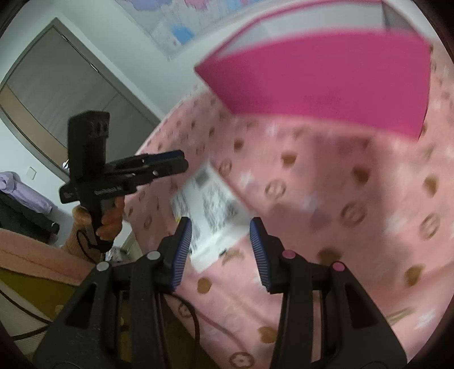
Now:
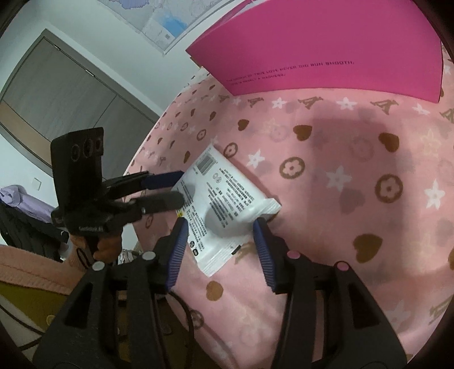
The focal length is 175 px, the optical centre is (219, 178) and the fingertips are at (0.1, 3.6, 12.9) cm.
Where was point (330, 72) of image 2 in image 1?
[321, 104]
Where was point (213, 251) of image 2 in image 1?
[204, 252]
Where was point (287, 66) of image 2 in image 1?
[284, 96]
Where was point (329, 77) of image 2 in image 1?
[319, 110]
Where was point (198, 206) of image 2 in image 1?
[194, 214]
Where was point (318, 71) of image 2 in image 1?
[311, 103]
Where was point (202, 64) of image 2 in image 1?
[207, 83]
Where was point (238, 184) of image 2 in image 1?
[228, 199]
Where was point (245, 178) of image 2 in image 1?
[235, 194]
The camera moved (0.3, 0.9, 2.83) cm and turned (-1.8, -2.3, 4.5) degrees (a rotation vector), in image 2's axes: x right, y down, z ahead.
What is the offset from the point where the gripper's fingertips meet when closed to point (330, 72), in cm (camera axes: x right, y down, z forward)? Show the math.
Match in image 1: (321, 104)
Lens distortion: too large to triangulate
Estimated depth ≈ 11.0 cm
Right of the camera ≈ 9.7 cm
Down from the camera ≈ -9.3 cm
From the fingertips = (right, down, depth) − fingertips = (9.7, -9.3, 11.0) − (0.1, 3.6, 12.9) = (9.6, -12.9, -1.9) cm
Would the fingertips close on that exact spot? no
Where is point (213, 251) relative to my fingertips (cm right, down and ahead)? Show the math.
Match in image 1: (204, 252)
Lens distortion: small
With the camera's turn undone = (204, 252) rotated by (1.8, 2.3, -4.5) degrees = (217, 246)
Disparity in y = 246 − 251 = -5 px, too small to triangulate
Estimated depth ≈ 12.1 cm
Right of the camera ≈ -0.5 cm
Down from the camera ≈ 5.4 cm
From the fingertips = (right, down, depth) − fingertips = (-0.5, 5.4, 12.1) − (0.1, 3.6, 12.9) = (-0.6, 1.8, -0.8) cm
Would the fingertips close on that exact spot? maybe
